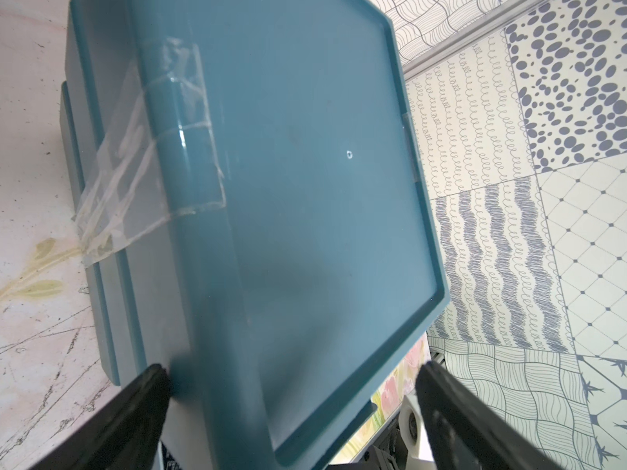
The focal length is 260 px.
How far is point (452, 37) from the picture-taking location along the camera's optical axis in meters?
0.657

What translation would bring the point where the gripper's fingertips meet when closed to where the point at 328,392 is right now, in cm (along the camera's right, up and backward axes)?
(1.3, -1.4, -1.7)

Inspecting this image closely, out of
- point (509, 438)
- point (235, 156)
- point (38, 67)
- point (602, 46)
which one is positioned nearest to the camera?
point (509, 438)

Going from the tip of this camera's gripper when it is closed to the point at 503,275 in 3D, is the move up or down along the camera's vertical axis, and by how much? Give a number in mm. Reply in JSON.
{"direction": "down", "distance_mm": 40}

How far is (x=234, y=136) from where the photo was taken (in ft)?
0.298

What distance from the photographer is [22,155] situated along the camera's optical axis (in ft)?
0.641

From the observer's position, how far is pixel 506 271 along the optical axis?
0.649m

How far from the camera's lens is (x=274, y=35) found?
10.9cm

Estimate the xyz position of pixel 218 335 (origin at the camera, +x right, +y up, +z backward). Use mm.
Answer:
(-29, -29, -79)

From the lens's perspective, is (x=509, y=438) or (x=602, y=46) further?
(x=602, y=46)

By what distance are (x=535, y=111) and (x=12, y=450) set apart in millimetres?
893

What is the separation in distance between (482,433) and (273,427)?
6.4cm

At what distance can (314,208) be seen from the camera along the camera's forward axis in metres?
0.119

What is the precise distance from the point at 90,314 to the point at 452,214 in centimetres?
75.4

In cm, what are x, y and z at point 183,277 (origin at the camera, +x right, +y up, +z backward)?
(-4.0, -1.2, -7.8)

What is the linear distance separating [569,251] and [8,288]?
2.766 ft

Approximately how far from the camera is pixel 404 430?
0.510 m

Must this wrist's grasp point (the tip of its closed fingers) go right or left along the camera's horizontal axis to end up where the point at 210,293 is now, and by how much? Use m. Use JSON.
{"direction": "left", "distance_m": 0.024}

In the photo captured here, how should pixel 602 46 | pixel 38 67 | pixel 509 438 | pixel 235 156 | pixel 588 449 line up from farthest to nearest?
1. pixel 588 449
2. pixel 602 46
3. pixel 38 67
4. pixel 235 156
5. pixel 509 438

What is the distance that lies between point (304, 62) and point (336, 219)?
71 millimetres

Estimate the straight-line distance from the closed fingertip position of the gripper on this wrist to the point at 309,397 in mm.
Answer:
18

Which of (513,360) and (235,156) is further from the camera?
(513,360)

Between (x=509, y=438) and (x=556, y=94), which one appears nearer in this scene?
(x=509, y=438)

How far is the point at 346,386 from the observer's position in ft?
0.392

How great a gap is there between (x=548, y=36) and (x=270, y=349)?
0.807 meters

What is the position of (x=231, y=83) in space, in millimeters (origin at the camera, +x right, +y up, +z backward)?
(-29, 51, -91)

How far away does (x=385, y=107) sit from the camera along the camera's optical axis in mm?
180
